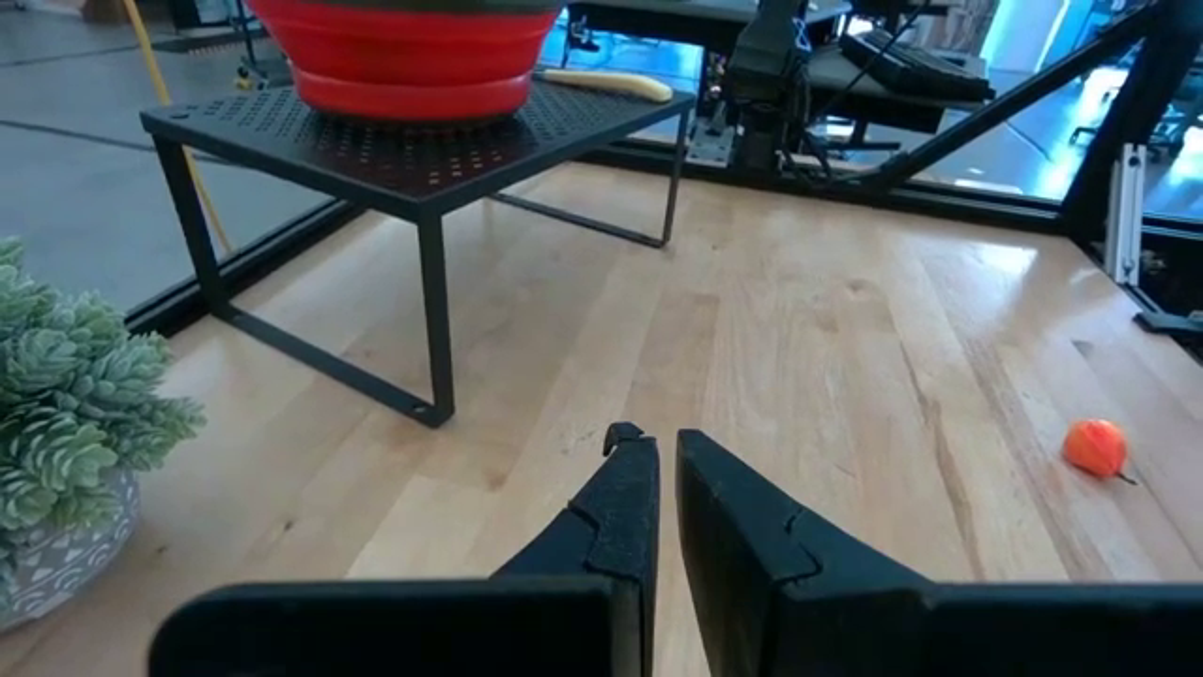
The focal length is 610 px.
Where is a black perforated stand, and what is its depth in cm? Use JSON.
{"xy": [410, 172], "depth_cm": 30.1}
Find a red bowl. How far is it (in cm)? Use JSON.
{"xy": [390, 64], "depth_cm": 30.9}
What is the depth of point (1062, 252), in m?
0.646
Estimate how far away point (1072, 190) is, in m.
0.676
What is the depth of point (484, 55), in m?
0.322
